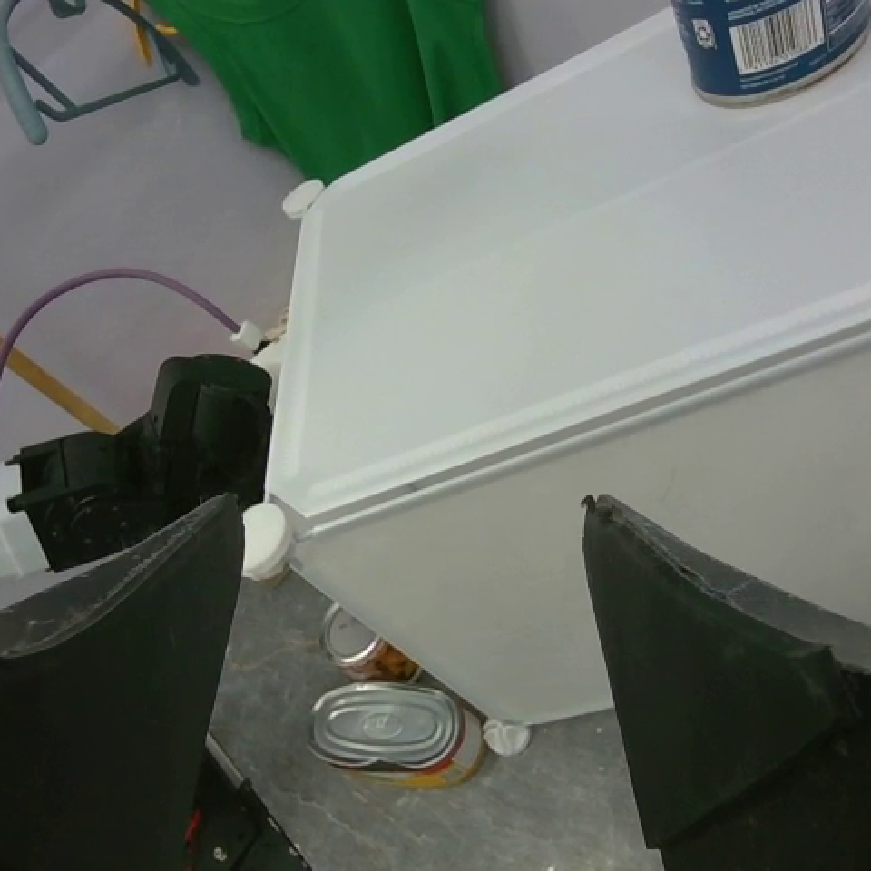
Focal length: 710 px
To reach the round can located at (365,657), which way would the tall blue can located at (755,49) need to slide across the image, right or left? -> left
Toward the round can located at (365,657): does the tall blue can located at (755,49) go closer to the camera or farther from the camera? -> farther
With the round can located at (365,657) as the fixed target, is the tall blue can located at (755,49) moved down or up in the image? -> down
